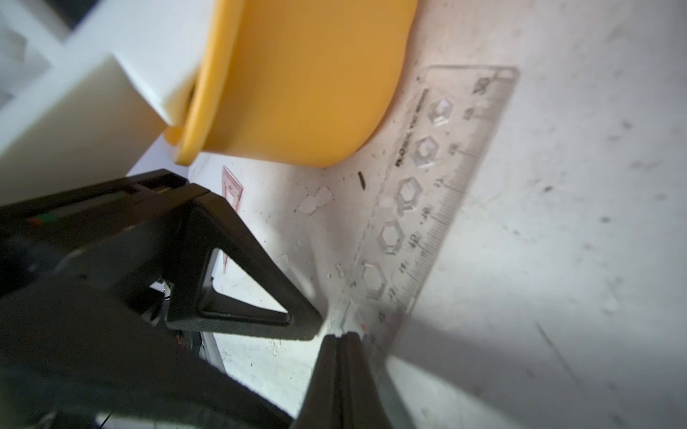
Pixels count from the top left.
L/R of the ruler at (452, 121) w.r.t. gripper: Right
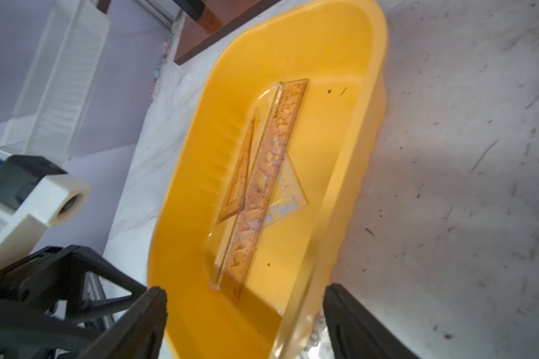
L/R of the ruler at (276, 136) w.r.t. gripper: Right
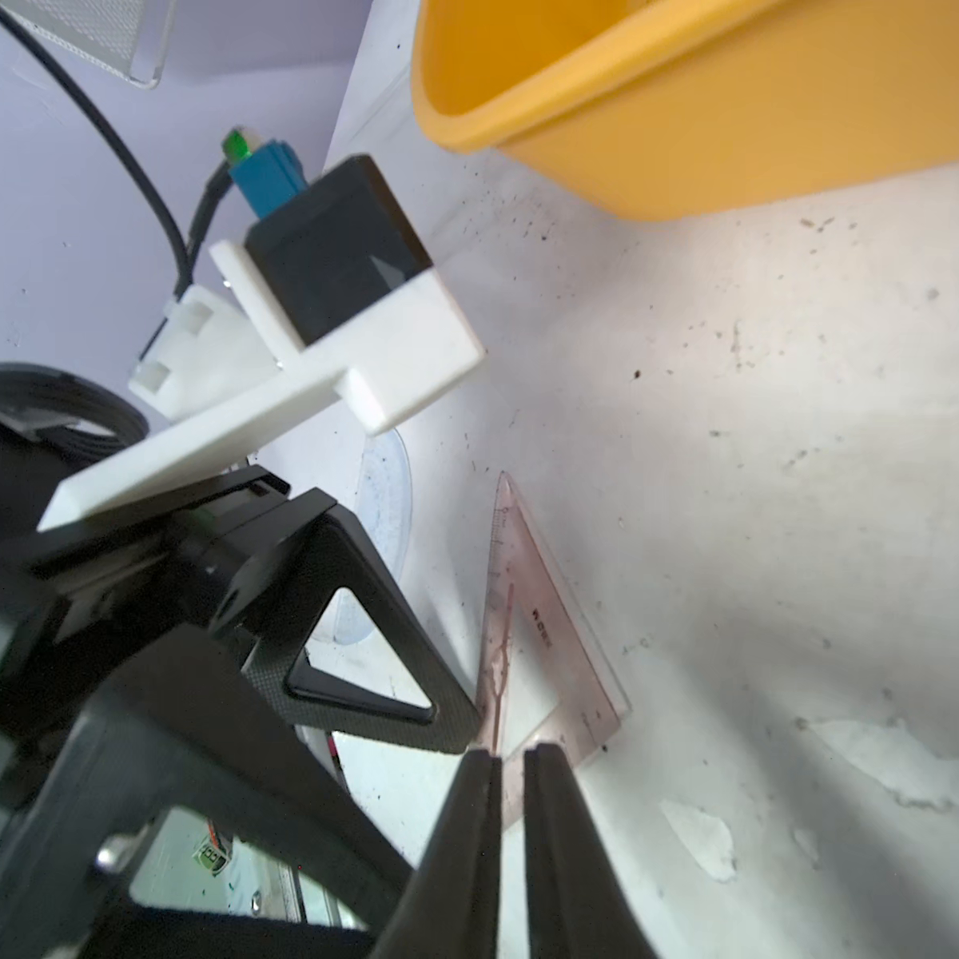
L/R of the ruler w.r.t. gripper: Right
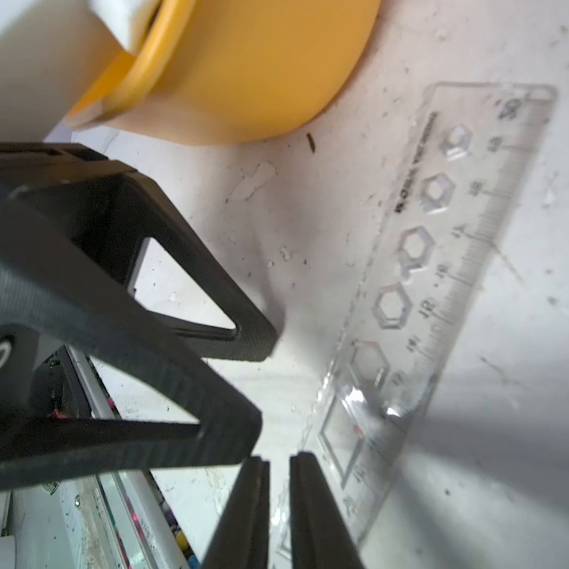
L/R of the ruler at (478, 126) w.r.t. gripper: Right
